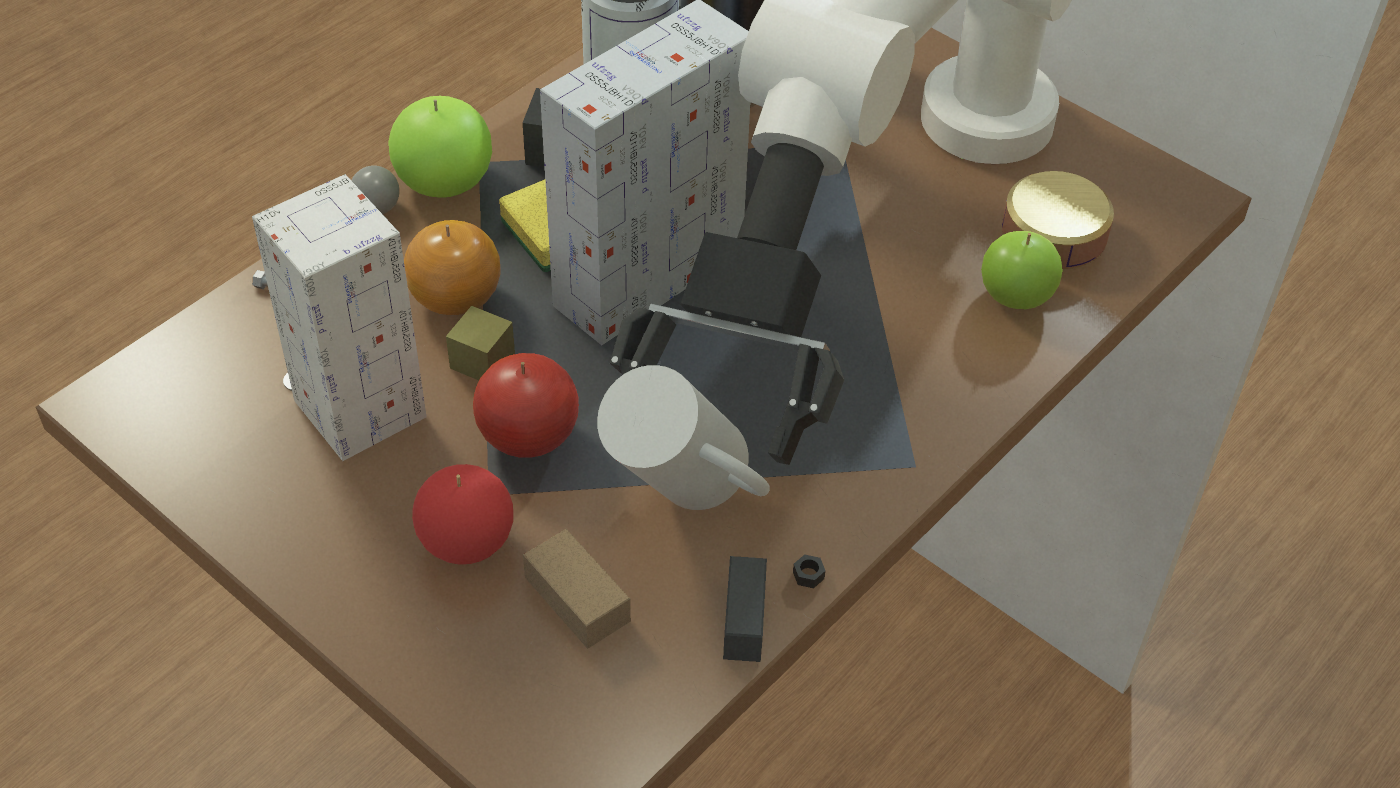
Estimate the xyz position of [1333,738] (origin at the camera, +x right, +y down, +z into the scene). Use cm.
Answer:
(77.3, 42.0, 219.2)

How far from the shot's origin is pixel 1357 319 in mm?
2658

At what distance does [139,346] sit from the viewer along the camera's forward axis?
135.7 cm

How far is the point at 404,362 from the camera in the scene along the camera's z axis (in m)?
1.261

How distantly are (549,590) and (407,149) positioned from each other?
416 millimetres

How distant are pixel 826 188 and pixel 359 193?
0.441 meters

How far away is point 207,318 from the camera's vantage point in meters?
1.377

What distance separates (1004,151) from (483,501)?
56.9 cm

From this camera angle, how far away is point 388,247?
1.177 meters

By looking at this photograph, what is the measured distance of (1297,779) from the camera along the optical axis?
84.79 inches

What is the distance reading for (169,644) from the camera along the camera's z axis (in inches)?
88.45

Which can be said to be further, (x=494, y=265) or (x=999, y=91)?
(x=999, y=91)

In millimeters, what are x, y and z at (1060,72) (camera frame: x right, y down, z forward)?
(344, -307, 1714)

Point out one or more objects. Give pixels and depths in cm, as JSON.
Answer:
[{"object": "box", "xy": [577, 588], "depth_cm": 118.6}, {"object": "nut", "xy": [811, 564], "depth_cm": 123.1}]

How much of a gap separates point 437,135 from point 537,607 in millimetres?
415

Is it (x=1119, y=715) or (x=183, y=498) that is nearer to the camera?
(x=183, y=498)

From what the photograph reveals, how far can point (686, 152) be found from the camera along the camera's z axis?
1.298m

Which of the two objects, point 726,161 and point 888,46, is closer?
point 888,46
